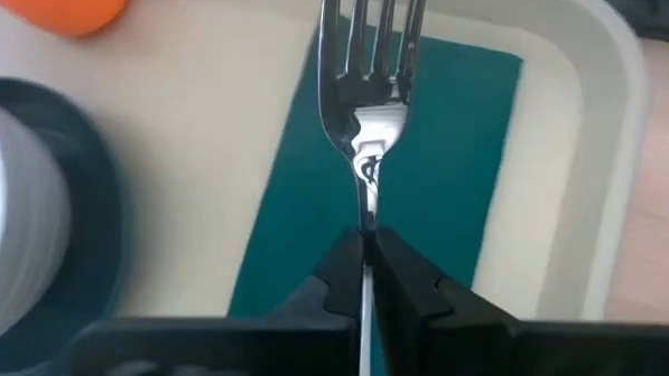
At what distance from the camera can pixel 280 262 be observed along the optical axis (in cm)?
19.3

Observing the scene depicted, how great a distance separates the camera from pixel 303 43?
22.7 centimetres

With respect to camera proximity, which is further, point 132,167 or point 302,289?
point 132,167

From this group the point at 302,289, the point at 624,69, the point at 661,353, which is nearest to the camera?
the point at 661,353

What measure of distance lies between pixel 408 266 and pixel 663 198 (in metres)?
0.196

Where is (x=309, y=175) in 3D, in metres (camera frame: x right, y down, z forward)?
(-0.014, -0.007, 0.202)

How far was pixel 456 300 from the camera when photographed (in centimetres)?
6.6

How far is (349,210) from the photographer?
0.196 m

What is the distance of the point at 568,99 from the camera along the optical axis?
204 mm

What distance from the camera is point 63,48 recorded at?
0.814 ft

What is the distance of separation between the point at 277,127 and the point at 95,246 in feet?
0.416

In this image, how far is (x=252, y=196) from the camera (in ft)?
0.719

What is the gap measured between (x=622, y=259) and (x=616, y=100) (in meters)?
0.083

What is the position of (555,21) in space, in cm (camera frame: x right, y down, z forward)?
(11.6, -8.8, 19.2)

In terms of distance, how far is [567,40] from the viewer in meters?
0.197

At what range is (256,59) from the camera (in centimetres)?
23.2

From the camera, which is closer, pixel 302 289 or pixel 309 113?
pixel 302 289

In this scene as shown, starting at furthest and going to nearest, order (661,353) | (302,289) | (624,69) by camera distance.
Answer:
(624,69) > (302,289) > (661,353)

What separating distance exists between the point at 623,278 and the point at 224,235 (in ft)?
0.721

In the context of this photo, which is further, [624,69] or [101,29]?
[101,29]

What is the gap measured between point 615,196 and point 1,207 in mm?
282

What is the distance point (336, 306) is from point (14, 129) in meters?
0.205

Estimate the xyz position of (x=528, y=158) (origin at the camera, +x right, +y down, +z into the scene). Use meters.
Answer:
(0.108, -0.017, 0.204)
